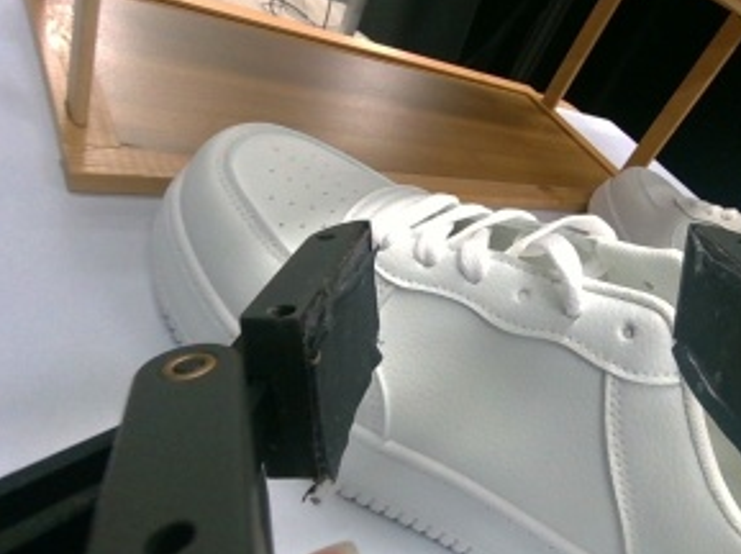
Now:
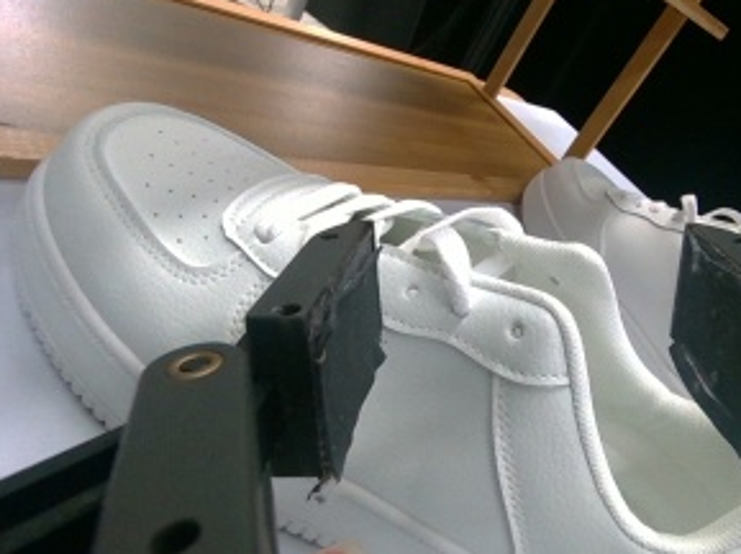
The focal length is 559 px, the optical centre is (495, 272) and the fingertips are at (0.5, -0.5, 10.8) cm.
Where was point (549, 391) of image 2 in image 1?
[661, 389]
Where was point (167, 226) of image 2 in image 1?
[292, 236]
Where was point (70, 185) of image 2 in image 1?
[205, 199]
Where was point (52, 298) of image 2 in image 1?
[191, 302]
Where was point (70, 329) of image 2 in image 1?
[208, 329]
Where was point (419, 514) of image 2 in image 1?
[530, 510]
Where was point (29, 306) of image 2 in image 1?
[167, 309]
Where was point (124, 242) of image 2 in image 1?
[255, 250]
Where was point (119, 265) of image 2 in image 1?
[251, 271]
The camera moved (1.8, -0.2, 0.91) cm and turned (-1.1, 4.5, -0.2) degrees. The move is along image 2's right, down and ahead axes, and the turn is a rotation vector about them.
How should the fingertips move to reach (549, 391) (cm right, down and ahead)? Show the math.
Same point in image 1: (661, 389)
Lens distortion: small
With the camera's turn undone = (661, 389) rotated by (1.1, -4.5, 0.2) degrees = (613, 376)
Parallax in x = 613 - 549 = 64 px
Pixels from centre = 613 - 495 = 118 px
Depth = (focal length * move right - pixels from centre * move ahead) / parallax = (559 * 1.8 - 118 * 0.91) / 64 = (1006.2 - 107.38) / 64 = 898.82 / 64 = 14.0 cm
Right of the camera = (x - centre x) * depth / focal length = (549 - 495) * 14.0 / 559 = 1.4 cm
Down from the camera = (y - centre y) * depth / focal length = (391 - 272) * 14.0 / 559 = 3.0 cm
From the fingertips = (right, down, depth) - fingertips = (1.4, 3.0, 14.0) - (0.5, -0.5, 10.8) = (0.9, 3.5, 3.2) cm
Between the fingers? no
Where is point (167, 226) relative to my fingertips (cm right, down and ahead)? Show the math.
Same point in image 1: (292, 236)
Lens distortion: small
With the camera's turn undone = (292, 236) rotated by (1.1, -4.5, 0.2) degrees = (241, 223)
Parallax in x = 241 - 167 = 74 px
Pixels from centre = 241 - 495 = -254 px
Depth = (focal length * move right - pixels from centre * move ahead) / parallax = (559 * 1.8 - (-254) * 0.91) / 74 = (1006.2 - (-231.14)) / 74 = 1237.34 / 74 = 16.7 cm
Right of the camera = (x - centre x) * depth / focal length = (167 - 495) * 16.7 / 559 = -9.8 cm
Down from the camera = (y - centre y) * depth / focal length = (226 - 272) * 16.7 / 559 = -1.4 cm
From the fingertips = (right, down, depth) - fingertips = (-9.8, -1.4, 16.7) - (0.5, -0.5, 10.8) = (-10.3, -0.9, 5.9) cm
Between the fingers? no
